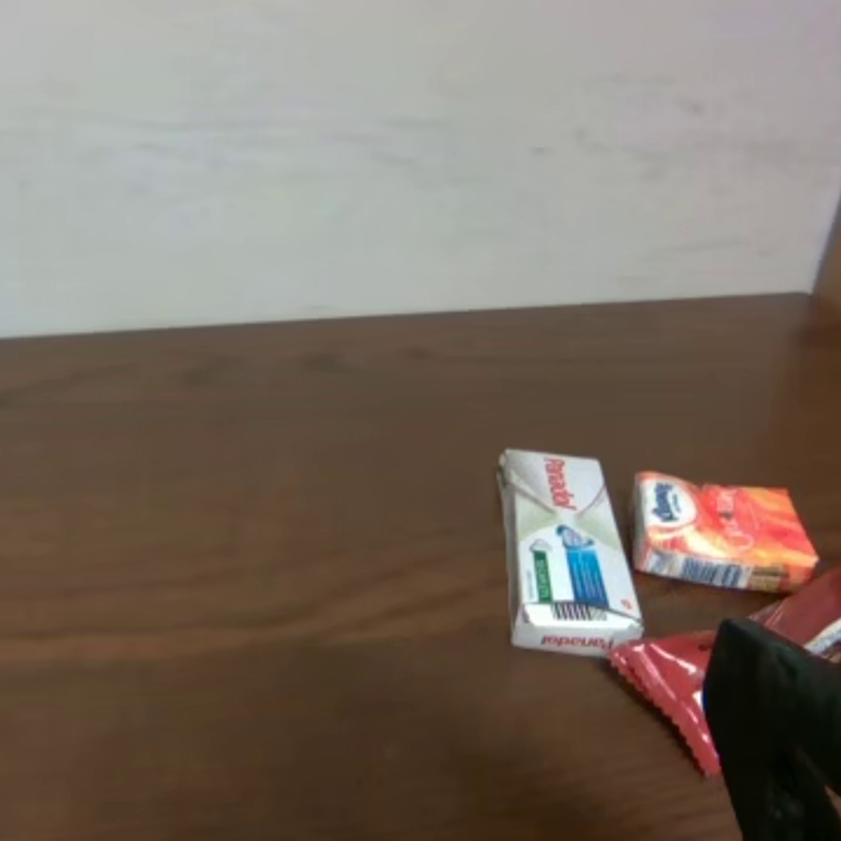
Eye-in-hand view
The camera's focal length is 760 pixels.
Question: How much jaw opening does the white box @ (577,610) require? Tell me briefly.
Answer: I'd estimate 5.2 cm.

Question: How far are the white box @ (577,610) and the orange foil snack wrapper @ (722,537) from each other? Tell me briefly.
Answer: Best guess: 9.1 cm.

